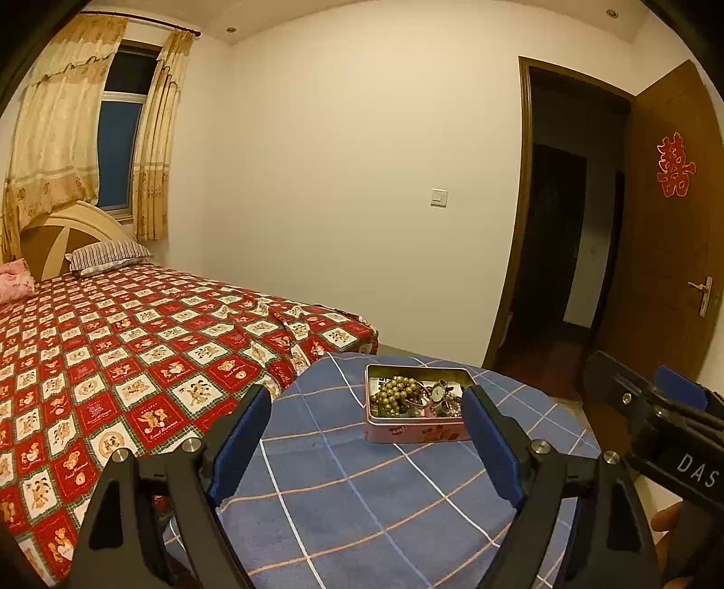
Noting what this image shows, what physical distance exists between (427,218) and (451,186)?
230mm

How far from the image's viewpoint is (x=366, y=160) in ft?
4.927

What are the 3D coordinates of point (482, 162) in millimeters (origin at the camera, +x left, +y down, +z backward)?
(-646, -821, -1271)

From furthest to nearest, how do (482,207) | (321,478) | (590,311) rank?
(590,311) > (482,207) > (321,478)

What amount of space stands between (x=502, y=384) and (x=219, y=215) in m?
2.337

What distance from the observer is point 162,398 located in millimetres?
362

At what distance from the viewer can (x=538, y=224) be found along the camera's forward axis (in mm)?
2490

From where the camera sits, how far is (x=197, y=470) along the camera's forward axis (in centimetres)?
6.5

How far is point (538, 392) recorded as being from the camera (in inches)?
19.47

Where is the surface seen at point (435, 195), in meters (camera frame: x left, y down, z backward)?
(-0.397, -0.654, -1.424)

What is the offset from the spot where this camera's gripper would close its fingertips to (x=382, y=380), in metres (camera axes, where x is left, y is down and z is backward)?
(-0.033, 0.093, -0.384)

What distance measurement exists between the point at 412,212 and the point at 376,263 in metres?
0.373

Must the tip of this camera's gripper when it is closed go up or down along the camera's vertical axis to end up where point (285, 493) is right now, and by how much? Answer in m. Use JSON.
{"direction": "down", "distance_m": 0.176}

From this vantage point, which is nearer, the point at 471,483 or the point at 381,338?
the point at 471,483

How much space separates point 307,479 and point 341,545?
102mm

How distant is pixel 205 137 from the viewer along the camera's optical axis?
5.911ft

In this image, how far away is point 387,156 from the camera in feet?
4.764

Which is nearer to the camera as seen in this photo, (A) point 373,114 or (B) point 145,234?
(A) point 373,114

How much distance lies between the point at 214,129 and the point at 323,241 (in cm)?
158.3

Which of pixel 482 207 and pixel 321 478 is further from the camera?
pixel 482 207

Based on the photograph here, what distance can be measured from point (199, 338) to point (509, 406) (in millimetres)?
704

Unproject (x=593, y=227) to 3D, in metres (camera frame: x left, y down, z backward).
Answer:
(-2.581, -0.957, -2.252)

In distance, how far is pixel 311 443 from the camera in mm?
355

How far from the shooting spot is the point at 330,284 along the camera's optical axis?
1.811 m

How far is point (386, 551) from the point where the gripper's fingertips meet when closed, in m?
0.230

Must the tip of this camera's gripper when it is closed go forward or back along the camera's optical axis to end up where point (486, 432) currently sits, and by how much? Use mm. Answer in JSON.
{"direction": "back", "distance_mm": 40}

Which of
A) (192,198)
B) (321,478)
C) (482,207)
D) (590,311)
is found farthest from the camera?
(590,311)
